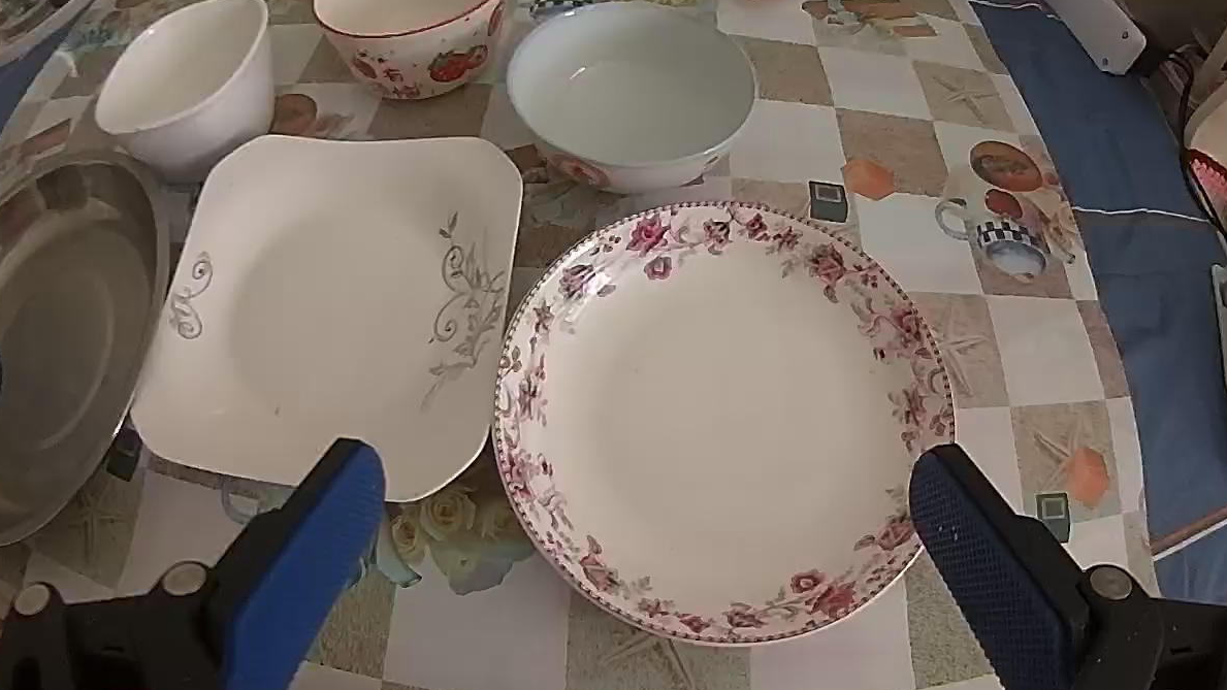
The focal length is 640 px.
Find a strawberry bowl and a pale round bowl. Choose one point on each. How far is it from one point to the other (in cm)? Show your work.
Strawberry bowl: at (414, 13), depth: about 36.8 cm
Pale round bowl: at (631, 96), depth: about 31.7 cm
Offset in the image plane: about 16.0 cm
Depth offset = 36.8 - 31.7 = 5.1 cm
Total distance = sqrt(offset in the image plane^2 + depth offset^2) = sqrt(16.0^2 + 5.1^2) = 16.8 cm
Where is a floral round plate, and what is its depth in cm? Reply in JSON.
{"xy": [723, 416], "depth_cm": 25.0}
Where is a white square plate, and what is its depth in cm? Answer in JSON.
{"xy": [331, 302], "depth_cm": 26.3}
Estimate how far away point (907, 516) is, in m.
0.216
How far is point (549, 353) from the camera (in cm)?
24.9
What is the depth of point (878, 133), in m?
0.351
